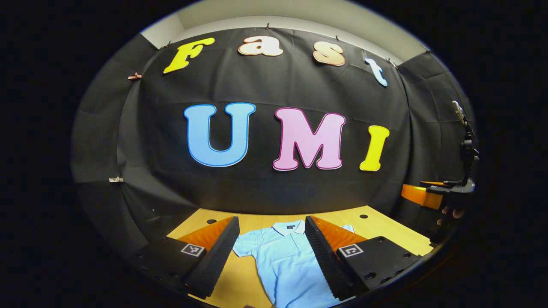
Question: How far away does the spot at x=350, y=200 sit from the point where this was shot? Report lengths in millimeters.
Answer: Around 712 millimetres.

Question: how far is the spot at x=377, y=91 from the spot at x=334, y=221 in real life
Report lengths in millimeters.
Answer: Around 902 millimetres.

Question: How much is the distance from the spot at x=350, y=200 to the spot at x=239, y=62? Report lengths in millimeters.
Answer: Around 1075 millimetres.

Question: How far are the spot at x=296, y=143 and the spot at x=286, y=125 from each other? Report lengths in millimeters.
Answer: Around 96 millimetres.

